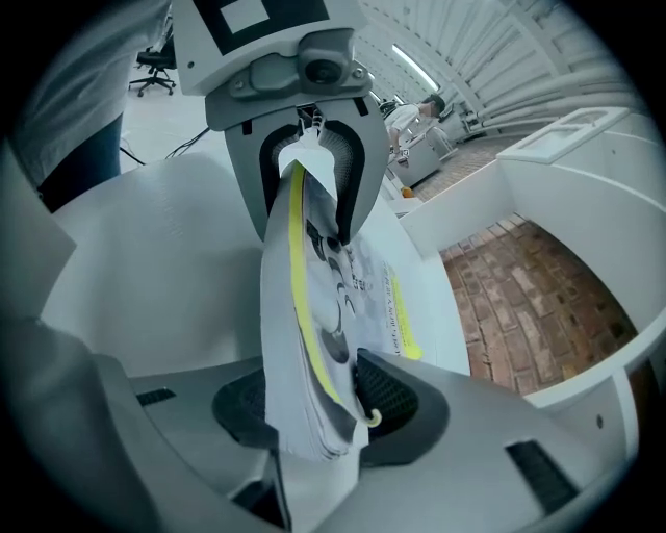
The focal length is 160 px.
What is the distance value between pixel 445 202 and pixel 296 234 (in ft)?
2.420

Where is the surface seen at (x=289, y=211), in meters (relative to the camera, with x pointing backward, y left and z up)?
(-0.087, 0.026, 0.034)

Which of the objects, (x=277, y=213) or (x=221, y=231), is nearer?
(x=277, y=213)

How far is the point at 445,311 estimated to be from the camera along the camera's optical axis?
41.5 centimetres

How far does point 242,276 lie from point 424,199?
6.811 feet

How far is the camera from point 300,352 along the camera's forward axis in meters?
0.057

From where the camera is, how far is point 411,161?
6.835ft

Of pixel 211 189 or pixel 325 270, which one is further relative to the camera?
pixel 211 189

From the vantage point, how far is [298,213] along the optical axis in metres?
0.089

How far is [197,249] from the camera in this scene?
0.316 feet

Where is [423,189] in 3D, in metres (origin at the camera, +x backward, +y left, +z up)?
(-1.912, -1.260, 1.123)

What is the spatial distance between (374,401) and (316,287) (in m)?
0.074

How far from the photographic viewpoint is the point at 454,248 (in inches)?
28.24

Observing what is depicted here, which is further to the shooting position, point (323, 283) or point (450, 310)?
point (450, 310)

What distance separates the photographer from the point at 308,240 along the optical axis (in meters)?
0.092

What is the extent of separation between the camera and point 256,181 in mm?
87

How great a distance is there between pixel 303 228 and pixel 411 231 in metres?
0.715
